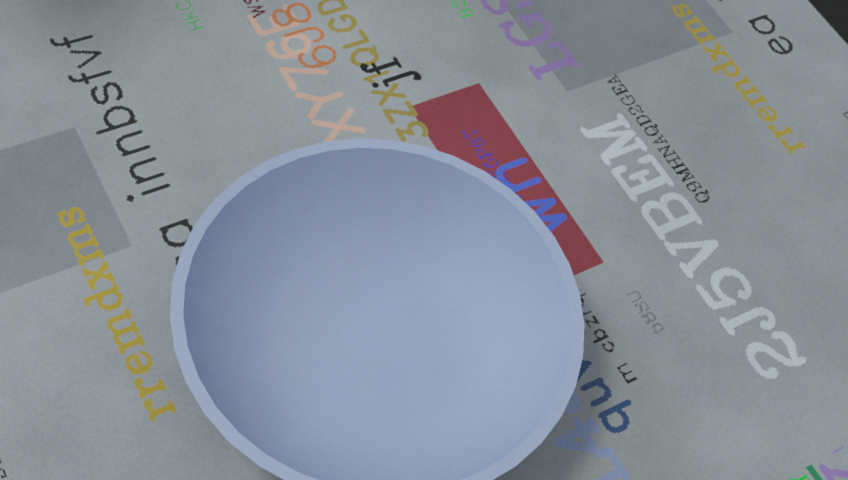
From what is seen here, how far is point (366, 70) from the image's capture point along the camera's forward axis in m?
0.34

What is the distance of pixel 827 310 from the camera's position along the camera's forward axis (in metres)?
0.32

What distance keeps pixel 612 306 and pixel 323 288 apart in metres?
0.08

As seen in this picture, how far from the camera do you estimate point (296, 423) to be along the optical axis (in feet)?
0.90

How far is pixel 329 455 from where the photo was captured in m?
0.27

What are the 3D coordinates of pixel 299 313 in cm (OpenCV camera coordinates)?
(-3.2, 1.9, 29.1)

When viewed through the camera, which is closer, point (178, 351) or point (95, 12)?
point (178, 351)

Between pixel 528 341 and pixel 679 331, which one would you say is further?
pixel 679 331

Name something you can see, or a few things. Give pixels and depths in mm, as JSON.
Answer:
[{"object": "bowl", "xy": [376, 316], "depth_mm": 294}]

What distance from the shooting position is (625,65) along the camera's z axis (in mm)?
361

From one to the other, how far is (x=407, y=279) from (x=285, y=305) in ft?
0.11

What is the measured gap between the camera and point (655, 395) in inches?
11.78

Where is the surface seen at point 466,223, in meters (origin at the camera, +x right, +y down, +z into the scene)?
(0.011, -0.004, 0.301)

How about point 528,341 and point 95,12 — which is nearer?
point 528,341

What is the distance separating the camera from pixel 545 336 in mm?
283

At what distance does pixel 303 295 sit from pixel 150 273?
0.04 m

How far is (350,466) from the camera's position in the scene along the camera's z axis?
266 mm

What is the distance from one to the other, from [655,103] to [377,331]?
0.12 meters
